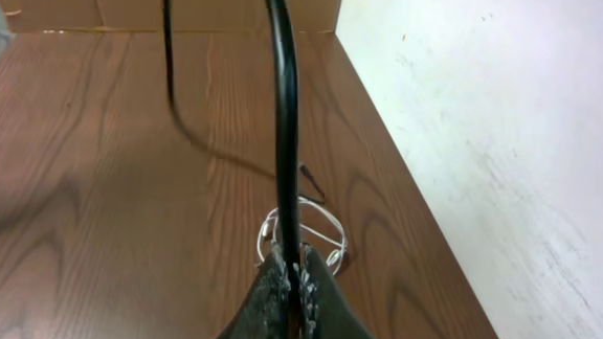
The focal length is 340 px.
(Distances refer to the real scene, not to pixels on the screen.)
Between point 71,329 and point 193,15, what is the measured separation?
2.449ft

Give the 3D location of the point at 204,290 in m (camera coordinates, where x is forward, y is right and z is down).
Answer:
(0.433, -0.124, 0.155)

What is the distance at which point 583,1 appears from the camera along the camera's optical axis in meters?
0.309

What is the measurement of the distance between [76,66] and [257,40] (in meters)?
0.425

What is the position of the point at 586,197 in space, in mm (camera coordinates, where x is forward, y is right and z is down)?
(320, 261, 25)

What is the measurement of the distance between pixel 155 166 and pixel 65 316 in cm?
24.7

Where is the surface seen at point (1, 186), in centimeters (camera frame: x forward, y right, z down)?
(49.7, -45.9, 2.7)

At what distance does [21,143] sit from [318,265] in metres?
0.680

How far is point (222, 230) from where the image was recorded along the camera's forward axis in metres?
0.493

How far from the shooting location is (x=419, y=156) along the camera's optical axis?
0.583m

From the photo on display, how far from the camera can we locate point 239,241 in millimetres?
486

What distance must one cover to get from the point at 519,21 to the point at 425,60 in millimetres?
178

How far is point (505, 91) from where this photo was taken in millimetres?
398

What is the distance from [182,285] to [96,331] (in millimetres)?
105

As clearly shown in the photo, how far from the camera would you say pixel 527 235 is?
1.266 ft

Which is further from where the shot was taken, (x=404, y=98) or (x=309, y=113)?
(x=309, y=113)

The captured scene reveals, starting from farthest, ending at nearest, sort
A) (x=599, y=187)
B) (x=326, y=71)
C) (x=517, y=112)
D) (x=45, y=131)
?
(x=326, y=71), (x=45, y=131), (x=517, y=112), (x=599, y=187)

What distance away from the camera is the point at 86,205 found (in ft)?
1.620

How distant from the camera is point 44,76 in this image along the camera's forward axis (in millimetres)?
684

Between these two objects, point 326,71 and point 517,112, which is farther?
point 326,71

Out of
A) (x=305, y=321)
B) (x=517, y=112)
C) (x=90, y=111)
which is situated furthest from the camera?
(x=90, y=111)

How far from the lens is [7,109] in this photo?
1.999 feet

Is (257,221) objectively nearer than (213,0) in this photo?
Yes
